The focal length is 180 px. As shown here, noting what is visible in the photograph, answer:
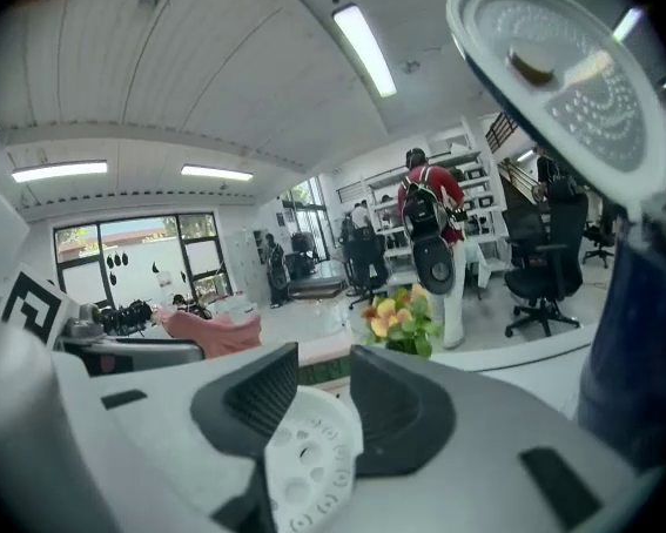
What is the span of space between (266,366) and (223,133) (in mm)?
2918

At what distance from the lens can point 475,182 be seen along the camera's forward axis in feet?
6.75

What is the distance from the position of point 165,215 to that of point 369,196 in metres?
4.15

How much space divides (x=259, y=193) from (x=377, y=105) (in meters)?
3.58

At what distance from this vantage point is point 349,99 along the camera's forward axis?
1.83 m

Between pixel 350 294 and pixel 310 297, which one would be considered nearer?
pixel 350 294

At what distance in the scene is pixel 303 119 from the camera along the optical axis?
2.06m

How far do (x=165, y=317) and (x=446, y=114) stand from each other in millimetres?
4626

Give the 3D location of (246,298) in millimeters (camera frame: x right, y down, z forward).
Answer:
(-1863, 710, 3543)

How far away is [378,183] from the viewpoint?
2.81 metres

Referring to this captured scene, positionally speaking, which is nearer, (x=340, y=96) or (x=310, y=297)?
(x=340, y=96)

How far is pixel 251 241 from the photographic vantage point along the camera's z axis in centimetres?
393.9

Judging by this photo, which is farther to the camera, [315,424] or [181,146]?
[181,146]

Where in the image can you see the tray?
(309, 465)

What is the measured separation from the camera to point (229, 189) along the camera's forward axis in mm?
3535

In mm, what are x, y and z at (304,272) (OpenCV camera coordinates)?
(-832, 194, 5176)

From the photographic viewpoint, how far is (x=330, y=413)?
20.8cm

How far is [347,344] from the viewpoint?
0.29 metres
